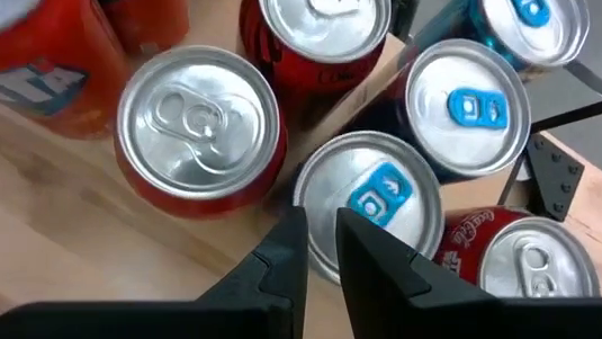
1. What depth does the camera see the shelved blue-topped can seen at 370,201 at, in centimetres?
Approximately 11.9 centimetres.
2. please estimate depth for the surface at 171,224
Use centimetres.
Approximately 27.2 centimetres.
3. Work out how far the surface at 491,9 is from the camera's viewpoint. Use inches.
Approximately 5.6 inches.
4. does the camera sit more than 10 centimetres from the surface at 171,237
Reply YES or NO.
YES.
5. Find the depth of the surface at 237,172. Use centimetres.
Approximately 12.1 centimetres.
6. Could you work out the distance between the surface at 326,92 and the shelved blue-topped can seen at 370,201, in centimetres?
Approximately 5.4 centimetres.
